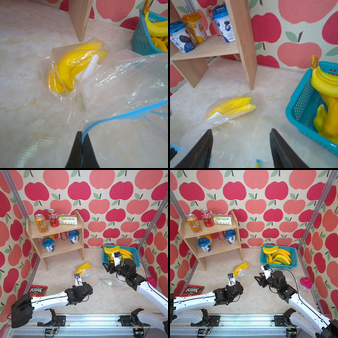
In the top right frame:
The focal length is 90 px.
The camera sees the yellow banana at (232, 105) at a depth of 36 cm.
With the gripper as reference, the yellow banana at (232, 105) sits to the left.
